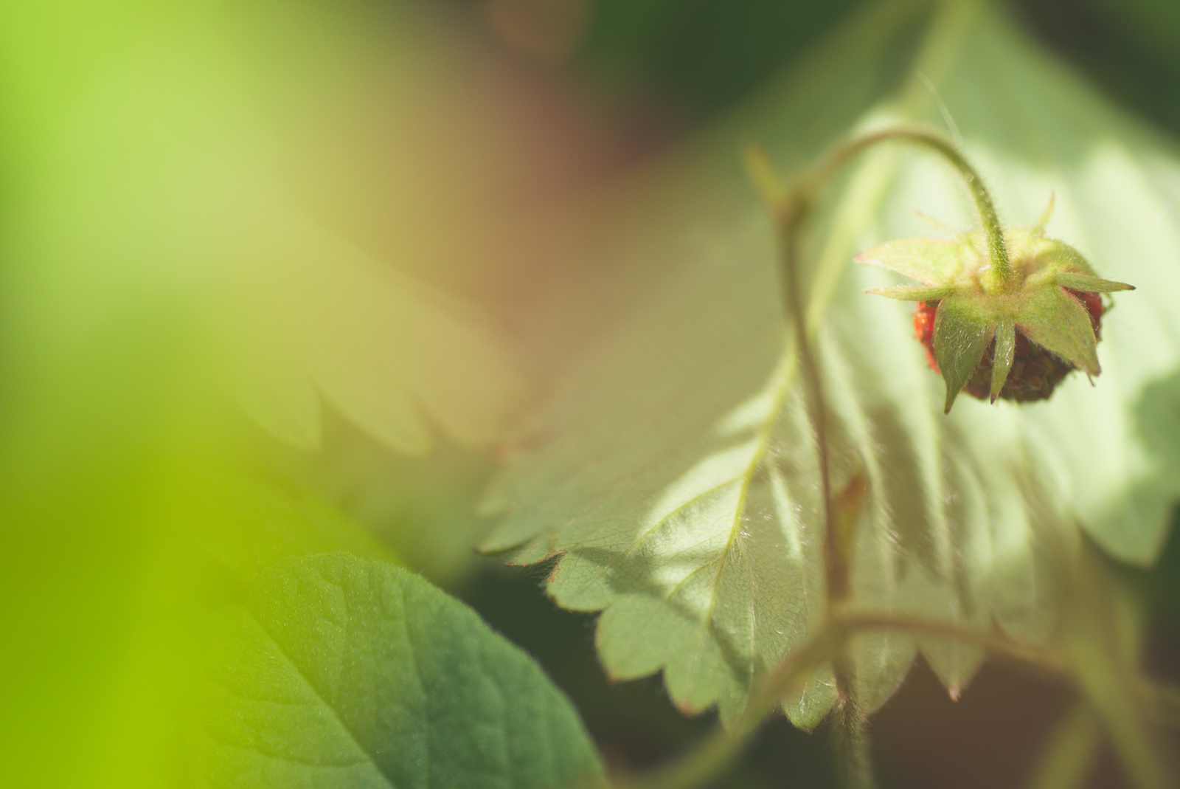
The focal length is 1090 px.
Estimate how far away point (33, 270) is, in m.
0.070
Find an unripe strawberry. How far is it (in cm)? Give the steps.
Position in the image: (1001, 310)
Opposite edges: (857, 260), (1097, 340)
Size in pixels = √((1097 - 857)² + (340 - 260)²) = 253 px
Physical size ≈ 1.4 cm
Distance = focal length · physical size / size in pixels = 1090 · 1.4 / 253 = 6.0 cm
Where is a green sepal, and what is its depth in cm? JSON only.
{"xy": [925, 259], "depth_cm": 6.5}
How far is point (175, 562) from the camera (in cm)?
6.0
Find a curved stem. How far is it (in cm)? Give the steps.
Position in the image: (965, 169)
Opposite edges: (851, 141), (1012, 263)
Size in pixels = √((1012 - 851)² + (263 - 141)²) = 202 px
Physical size ≈ 1.2 cm
Distance = focal length · physical size / size in pixels = 1090 · 1.2 / 202 = 6.5 cm
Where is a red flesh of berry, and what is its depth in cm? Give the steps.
Position in the image: (1024, 362)
Opposite edges: (928, 357), (1097, 333)
Size in pixels = √((1097 - 928)² + (357 - 333)²) = 171 px
Physical size ≈ 1.0 cm
Distance = focal length · physical size / size in pixels = 1090 · 1.0 / 171 = 6.4 cm
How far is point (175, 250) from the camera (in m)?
0.084
